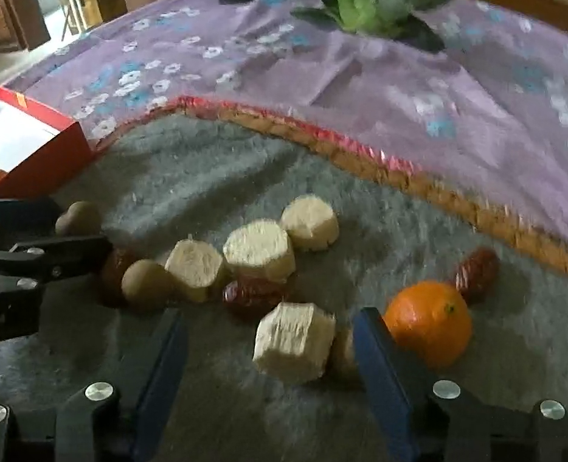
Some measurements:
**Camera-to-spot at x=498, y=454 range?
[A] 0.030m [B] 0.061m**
B

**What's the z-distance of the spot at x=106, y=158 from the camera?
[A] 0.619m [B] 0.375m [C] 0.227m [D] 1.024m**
C

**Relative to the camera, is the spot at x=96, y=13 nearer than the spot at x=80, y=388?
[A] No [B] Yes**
A

